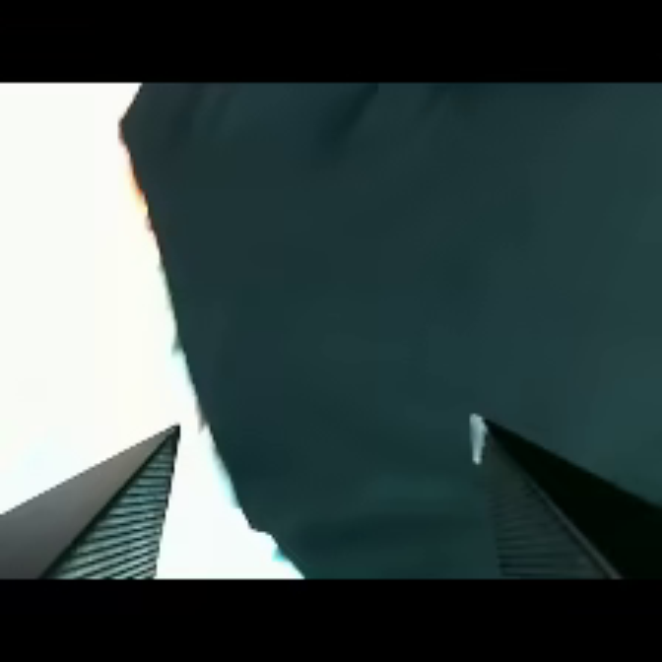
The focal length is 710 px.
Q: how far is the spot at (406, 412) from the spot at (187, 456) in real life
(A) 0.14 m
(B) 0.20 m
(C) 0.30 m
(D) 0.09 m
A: D
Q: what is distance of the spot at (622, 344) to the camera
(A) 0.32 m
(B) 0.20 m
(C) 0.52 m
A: A
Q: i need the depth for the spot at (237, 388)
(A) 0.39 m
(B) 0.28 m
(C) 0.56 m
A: B
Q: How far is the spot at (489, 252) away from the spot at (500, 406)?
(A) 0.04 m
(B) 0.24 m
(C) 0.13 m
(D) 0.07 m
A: D
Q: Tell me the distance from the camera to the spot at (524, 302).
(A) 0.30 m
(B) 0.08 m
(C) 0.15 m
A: A
